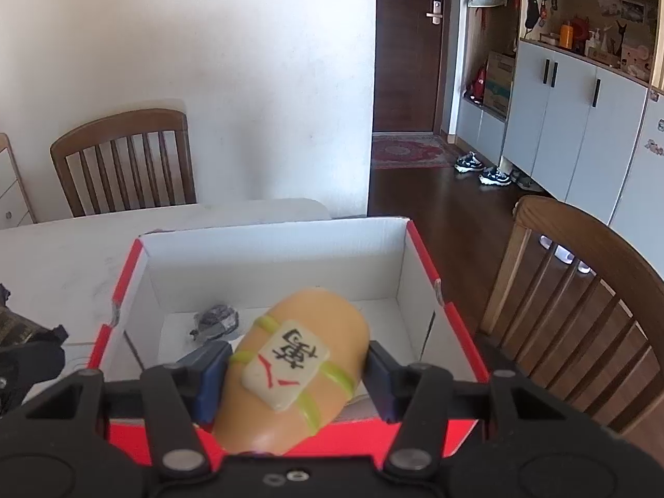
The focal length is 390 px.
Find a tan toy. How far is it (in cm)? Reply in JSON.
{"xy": [294, 373], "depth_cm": 11.1}
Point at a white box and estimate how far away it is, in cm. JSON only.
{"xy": [378, 263], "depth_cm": 40.2}
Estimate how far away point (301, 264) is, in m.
0.396
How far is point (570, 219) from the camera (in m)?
0.540
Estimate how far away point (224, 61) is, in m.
1.042
